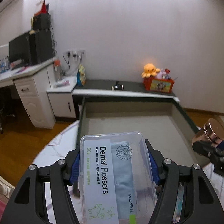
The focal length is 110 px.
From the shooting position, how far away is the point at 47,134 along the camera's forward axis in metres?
1.072

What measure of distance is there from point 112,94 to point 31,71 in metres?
0.806

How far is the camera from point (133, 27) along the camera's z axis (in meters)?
0.882

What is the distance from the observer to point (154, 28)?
0.856m

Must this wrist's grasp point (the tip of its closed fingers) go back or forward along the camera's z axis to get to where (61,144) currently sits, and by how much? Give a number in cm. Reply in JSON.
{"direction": "forward", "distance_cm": 9.2}

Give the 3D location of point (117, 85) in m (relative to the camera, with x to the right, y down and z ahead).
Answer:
(0.061, -0.292, 1.134)

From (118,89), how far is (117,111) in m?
0.808

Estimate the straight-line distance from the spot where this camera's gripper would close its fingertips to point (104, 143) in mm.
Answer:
34

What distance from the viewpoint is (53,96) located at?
100.8 centimetres

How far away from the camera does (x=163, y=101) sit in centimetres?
30.7

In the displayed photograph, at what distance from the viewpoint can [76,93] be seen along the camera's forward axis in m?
1.014

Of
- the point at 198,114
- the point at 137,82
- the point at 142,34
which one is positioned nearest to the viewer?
the point at 142,34

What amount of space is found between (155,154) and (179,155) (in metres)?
0.186

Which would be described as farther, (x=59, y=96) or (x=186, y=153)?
(x=59, y=96)

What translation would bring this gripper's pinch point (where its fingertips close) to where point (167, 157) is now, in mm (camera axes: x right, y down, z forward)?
(128, 68, 75)

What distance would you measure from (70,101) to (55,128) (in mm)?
421

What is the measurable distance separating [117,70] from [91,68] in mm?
324

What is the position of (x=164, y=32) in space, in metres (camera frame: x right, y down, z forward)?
(0.615, -0.937, 0.869)

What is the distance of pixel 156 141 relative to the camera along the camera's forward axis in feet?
0.795

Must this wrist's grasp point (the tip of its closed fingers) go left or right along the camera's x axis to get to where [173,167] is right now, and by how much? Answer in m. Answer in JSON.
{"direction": "right", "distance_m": 0.047}

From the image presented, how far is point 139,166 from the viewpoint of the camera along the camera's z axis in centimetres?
8.3

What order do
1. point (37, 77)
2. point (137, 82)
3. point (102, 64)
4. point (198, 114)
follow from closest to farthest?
point (37, 77)
point (102, 64)
point (137, 82)
point (198, 114)

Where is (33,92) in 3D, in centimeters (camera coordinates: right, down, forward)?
(-74.9, -19.1, 80.2)

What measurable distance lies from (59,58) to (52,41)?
25.7cm

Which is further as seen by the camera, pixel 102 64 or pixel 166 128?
pixel 102 64

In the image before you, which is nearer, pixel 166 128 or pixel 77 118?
pixel 166 128

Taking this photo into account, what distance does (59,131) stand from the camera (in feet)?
3.717
